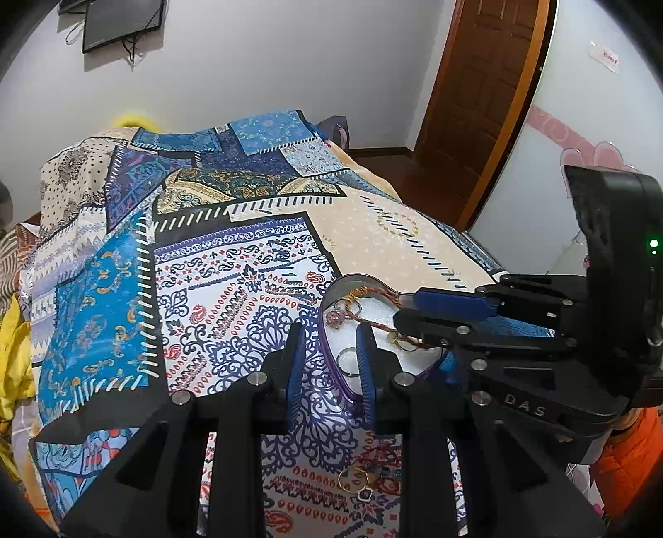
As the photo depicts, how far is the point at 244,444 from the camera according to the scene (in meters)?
0.050

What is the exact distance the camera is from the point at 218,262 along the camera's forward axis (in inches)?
8.58

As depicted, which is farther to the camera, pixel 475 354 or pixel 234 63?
pixel 234 63

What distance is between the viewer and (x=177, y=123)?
964 mm

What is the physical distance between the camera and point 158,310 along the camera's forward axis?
0.177 m

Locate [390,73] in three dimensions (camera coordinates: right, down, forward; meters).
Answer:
(0.410, -1.363, 1.378)

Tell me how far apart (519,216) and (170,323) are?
1258 mm

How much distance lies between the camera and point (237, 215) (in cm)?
25.1

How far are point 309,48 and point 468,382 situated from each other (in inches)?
62.12

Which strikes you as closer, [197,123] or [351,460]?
[351,460]

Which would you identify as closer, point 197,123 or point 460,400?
point 460,400

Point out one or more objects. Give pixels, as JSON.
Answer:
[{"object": "loose gold ring", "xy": [352, 480]}]

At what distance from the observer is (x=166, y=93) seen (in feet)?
2.663

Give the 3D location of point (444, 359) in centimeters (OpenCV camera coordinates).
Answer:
(7.9, 6.5, 15.8)

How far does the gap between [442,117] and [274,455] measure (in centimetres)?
214.9

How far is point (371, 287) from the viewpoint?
202 mm

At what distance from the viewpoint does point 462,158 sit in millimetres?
1584

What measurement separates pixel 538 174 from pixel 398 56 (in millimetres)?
1273
